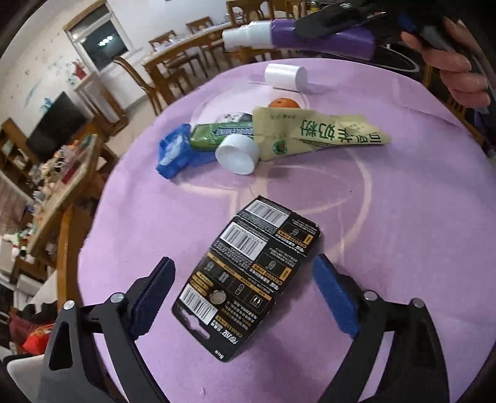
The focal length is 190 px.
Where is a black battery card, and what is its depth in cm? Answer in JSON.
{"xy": [267, 216], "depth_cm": 12.7}
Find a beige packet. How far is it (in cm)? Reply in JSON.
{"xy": [283, 132], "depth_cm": 14.2}
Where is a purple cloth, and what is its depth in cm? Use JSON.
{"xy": [405, 214], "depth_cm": 10.3}
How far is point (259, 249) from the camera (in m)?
0.116
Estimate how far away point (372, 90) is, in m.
0.171
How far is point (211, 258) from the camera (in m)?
0.122
